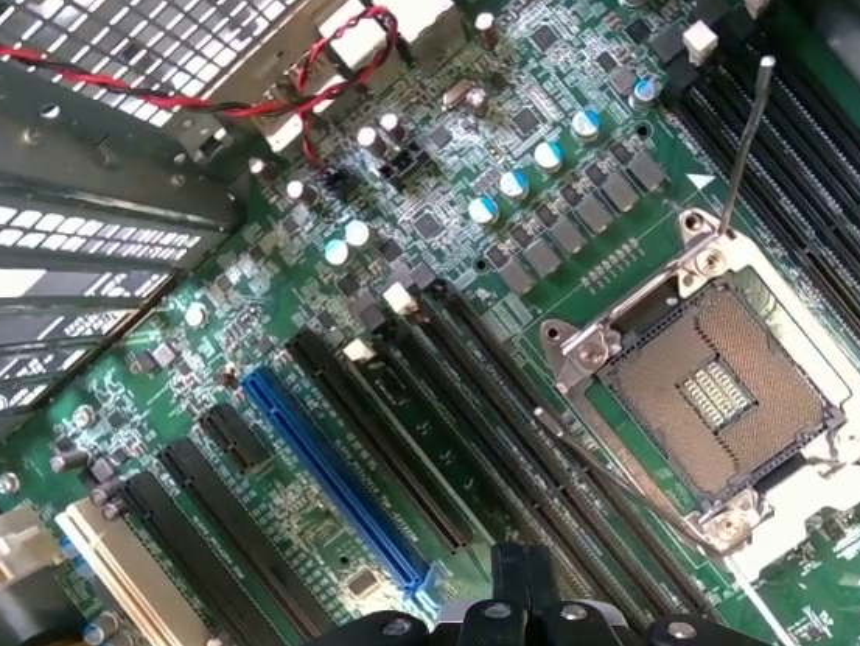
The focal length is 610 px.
[INFO] estimated width of the square metal processor socket: 2 inches.
[INFO] dist the square metal processor socket at (733, 403) to the green motherboard at (489, 215): 4 inches.
